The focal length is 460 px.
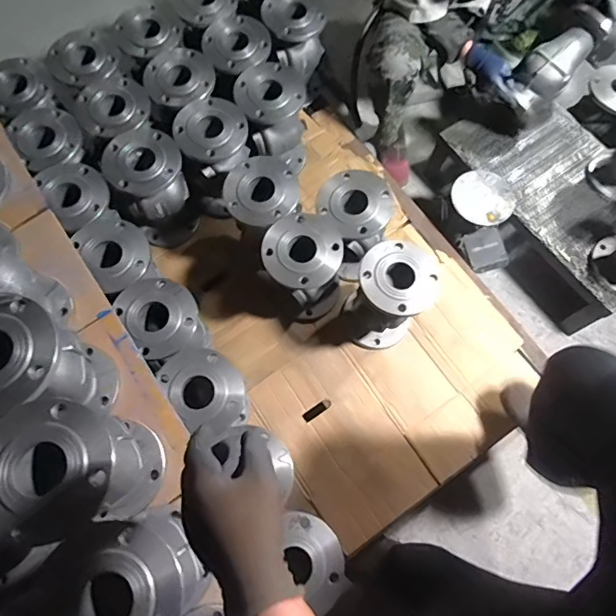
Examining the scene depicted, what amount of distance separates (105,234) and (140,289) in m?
0.157

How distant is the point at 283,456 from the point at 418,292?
0.441 meters

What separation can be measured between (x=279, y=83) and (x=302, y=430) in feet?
2.905

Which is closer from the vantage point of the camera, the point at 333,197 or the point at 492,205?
the point at 333,197

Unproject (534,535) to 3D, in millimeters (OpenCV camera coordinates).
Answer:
(604, 608, 1225)

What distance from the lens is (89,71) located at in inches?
46.10

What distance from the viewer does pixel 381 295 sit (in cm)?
97.6

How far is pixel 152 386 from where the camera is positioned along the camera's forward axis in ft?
2.925

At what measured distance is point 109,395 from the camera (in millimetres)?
879

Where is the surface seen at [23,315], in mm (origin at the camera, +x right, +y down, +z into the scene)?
(-405, 11, 651)

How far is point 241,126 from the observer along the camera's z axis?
111.4 cm

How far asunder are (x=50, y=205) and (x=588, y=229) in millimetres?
1407

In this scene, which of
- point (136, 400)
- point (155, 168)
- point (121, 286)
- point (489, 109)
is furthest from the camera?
point (489, 109)

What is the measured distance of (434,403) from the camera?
1189mm

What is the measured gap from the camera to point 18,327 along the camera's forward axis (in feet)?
2.126

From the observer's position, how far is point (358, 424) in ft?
3.839

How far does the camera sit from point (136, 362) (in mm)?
908

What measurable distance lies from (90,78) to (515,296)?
1.359 metres

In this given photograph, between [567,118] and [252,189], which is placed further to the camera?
[567,118]

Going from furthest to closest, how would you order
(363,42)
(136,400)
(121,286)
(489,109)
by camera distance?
(489,109), (363,42), (121,286), (136,400)

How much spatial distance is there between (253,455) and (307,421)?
740mm

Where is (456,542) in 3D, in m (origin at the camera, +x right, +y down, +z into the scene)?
(0.388, 0.612, 1.193)

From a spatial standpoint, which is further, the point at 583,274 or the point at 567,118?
the point at 567,118
